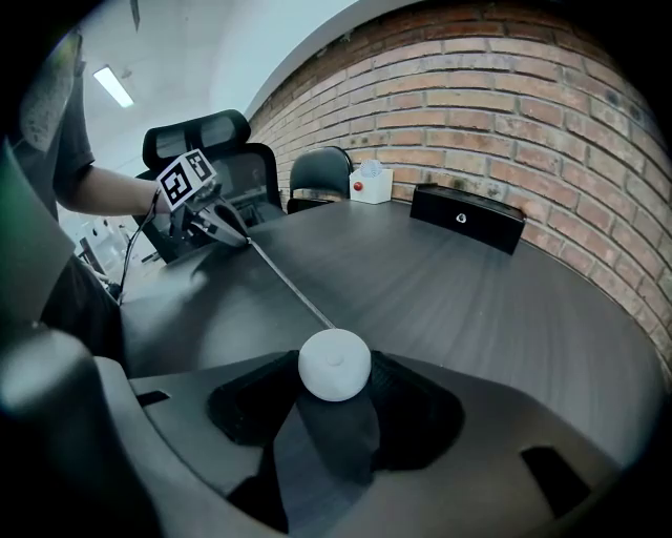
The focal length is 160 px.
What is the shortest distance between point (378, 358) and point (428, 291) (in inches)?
4.55

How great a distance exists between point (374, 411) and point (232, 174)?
0.685 meters

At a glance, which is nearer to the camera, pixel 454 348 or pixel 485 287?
pixel 454 348

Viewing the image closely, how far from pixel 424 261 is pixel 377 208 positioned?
11.11 inches

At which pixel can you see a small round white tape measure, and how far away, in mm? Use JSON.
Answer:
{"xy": [334, 365], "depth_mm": 93}

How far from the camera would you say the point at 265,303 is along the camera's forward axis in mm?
169

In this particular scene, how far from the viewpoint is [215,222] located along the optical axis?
0.756ft

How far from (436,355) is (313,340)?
0.326 ft

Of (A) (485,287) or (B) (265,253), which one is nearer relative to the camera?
(A) (485,287)

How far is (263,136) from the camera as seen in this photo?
100.0cm

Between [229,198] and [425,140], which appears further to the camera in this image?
[229,198]

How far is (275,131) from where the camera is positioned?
2.801ft

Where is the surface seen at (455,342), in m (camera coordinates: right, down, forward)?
(0.104, 0.063, 0.114)

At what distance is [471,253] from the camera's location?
0.223 m

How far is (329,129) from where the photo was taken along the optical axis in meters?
0.565

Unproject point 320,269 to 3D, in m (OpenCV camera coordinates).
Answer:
(-0.022, -0.002, 0.214)

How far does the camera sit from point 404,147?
1.316 ft

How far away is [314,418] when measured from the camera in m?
0.082
